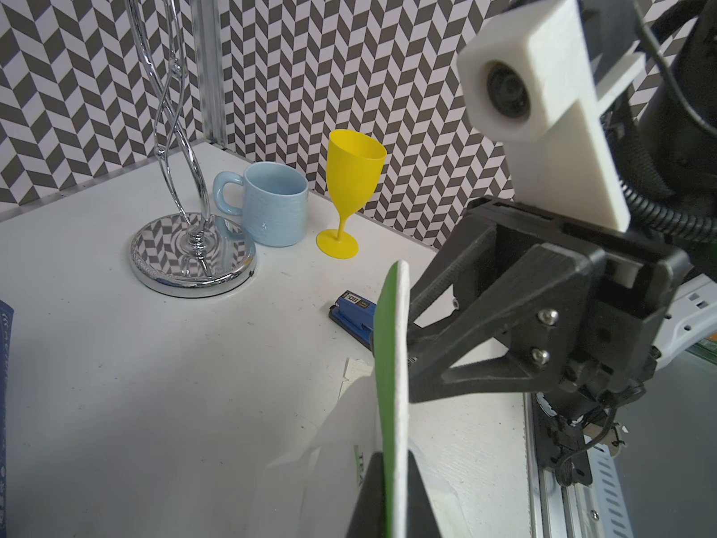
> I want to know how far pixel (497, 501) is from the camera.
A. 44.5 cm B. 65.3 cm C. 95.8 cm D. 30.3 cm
D. 30.3 cm
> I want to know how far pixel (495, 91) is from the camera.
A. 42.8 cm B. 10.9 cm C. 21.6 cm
B. 10.9 cm
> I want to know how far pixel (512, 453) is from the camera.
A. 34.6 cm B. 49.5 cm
A. 34.6 cm
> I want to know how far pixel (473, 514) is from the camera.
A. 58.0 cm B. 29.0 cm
B. 29.0 cm
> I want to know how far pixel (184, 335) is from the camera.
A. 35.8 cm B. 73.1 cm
A. 35.8 cm
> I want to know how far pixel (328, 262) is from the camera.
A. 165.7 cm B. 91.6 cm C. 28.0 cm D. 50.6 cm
D. 50.6 cm
